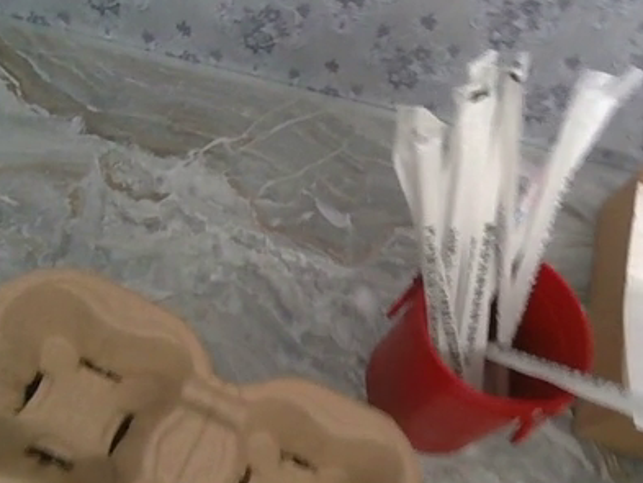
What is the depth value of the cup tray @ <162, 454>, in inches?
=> 10.7 inches.
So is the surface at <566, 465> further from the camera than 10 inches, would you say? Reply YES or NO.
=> YES.
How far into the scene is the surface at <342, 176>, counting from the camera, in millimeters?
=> 494 millimeters.
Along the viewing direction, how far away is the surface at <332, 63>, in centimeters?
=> 52.2 centimeters.
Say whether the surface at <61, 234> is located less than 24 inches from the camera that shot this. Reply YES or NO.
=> YES.
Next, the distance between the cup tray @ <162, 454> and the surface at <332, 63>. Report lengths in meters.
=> 0.350 meters.
